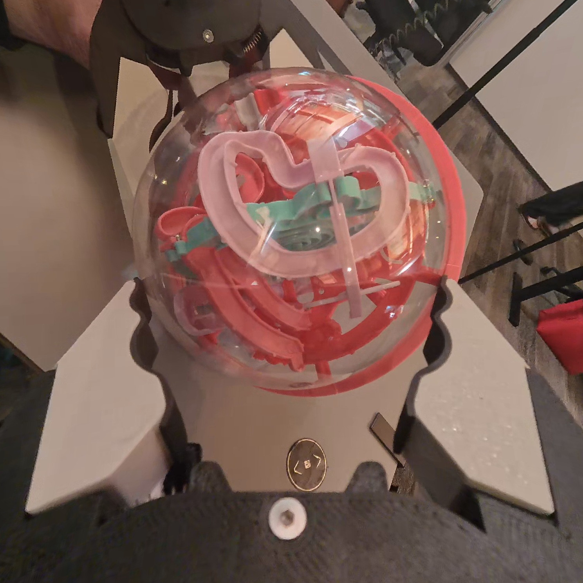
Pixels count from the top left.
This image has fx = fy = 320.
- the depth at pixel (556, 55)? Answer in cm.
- About 329.3 centimetres
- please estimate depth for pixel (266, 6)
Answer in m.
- About 0.185 metres
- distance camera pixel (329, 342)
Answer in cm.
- About 12.9 centimetres
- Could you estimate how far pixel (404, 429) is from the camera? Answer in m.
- About 0.074 metres
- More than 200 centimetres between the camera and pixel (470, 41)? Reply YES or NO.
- YES
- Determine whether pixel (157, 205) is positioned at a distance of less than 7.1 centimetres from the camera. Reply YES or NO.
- NO
